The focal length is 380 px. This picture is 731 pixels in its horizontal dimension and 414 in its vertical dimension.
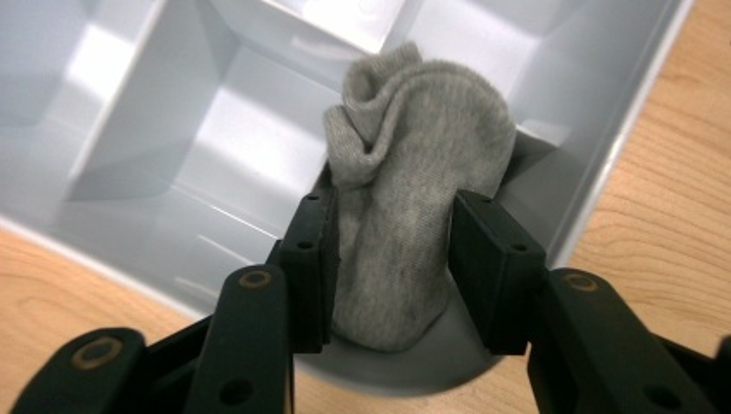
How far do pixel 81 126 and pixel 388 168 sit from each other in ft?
0.46

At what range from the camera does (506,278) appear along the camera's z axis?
0.07 meters

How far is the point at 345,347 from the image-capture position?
0.338ft

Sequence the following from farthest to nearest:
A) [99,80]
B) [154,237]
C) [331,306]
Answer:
[99,80]
[154,237]
[331,306]

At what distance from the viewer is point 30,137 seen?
14.4cm

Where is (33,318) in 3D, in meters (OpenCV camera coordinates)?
(-0.144, 0.049, 0.162)

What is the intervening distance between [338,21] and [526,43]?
0.08 m

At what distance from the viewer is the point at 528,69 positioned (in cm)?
15.9

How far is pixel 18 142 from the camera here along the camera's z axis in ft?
0.45

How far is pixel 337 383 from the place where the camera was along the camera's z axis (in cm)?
7.4

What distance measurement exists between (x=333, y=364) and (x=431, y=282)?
34mm

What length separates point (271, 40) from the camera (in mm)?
134

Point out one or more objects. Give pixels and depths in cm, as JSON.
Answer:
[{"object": "grey sock", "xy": [414, 199], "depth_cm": 9.8}]

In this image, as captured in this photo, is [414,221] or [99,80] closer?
[414,221]

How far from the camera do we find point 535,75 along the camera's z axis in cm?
15.4

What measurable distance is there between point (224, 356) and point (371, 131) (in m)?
0.06

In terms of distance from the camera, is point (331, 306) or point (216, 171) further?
point (216, 171)

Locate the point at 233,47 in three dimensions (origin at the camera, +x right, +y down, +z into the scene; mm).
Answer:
(-54, -66, 154)
